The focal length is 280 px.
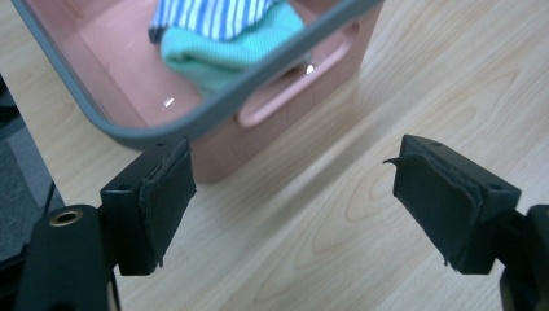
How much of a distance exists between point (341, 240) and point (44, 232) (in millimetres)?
153

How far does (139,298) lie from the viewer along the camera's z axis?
17.6 centimetres

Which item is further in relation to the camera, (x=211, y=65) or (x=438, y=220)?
(x=211, y=65)

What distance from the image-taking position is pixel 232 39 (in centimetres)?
20.1

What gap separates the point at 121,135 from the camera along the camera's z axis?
10.4 centimetres

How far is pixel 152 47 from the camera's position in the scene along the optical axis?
25.9 cm

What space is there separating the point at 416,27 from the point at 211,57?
178mm

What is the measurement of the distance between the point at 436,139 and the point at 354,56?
0.08 meters

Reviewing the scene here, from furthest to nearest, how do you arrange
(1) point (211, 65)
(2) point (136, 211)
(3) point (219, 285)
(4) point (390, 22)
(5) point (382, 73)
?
(4) point (390, 22)
(5) point (382, 73)
(1) point (211, 65)
(3) point (219, 285)
(2) point (136, 211)

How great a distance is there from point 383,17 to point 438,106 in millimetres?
99

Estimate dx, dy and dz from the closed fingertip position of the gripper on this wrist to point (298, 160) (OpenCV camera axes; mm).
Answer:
(7, -3, 90)

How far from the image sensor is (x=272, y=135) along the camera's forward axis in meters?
0.20

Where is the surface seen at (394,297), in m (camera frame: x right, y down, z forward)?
(0.071, 0.083, 0.162)

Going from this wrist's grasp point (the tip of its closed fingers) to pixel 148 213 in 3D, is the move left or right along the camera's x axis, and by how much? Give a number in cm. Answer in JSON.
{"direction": "left", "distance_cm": 4.3}

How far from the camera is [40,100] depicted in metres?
0.25

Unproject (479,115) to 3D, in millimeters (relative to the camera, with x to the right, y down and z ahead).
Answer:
(151, -28, 202)

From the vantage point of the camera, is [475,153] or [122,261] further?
[475,153]

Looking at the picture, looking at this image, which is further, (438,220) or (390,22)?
(390,22)

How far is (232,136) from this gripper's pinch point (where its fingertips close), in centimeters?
6.0

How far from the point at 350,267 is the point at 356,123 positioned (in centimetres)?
10.1

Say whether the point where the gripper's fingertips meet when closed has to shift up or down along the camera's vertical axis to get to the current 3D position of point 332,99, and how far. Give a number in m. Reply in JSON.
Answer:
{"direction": "up", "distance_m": 0.050}

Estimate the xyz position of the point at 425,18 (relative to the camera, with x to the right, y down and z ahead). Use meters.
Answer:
(0.133, -0.119, 0.244)

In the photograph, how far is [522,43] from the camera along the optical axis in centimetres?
22.4

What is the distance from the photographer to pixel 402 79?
221mm

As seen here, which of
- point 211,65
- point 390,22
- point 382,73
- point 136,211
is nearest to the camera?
point 136,211

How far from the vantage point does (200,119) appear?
0.389 ft

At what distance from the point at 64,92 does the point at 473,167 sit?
30.4 cm
